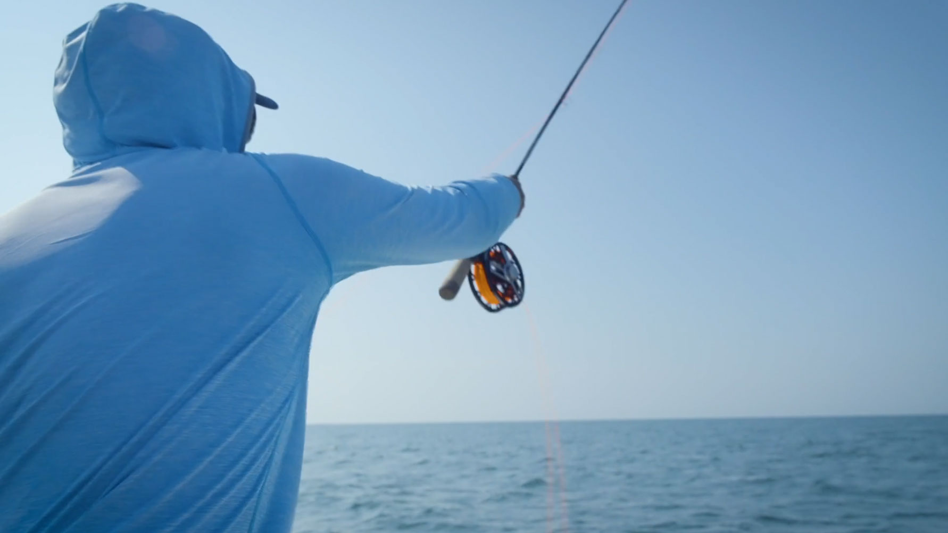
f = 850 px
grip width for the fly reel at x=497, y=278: 11 cm
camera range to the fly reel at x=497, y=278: 139 cm
